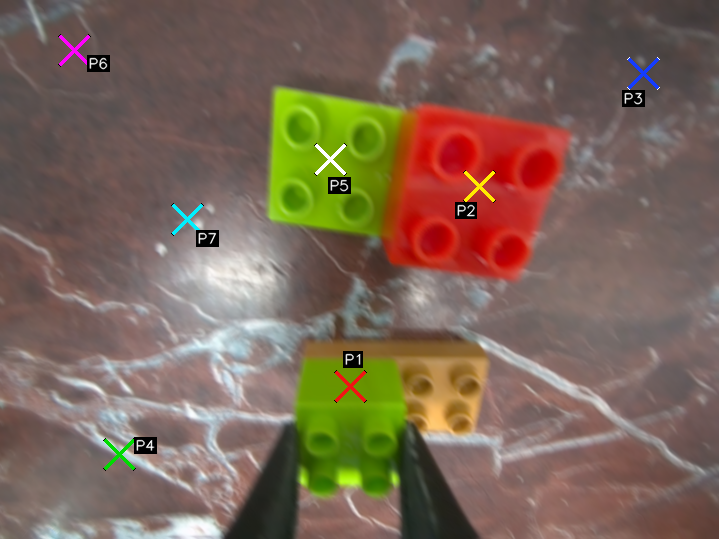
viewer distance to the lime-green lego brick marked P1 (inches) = 3.6
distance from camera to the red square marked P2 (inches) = 2.5
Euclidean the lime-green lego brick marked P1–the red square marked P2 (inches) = 2.4
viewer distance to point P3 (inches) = 3.4
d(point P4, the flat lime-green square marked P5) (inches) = 5.9
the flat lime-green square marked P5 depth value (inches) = 3.1
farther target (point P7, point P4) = point P4
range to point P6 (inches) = 2.9
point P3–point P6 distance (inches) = 6.0
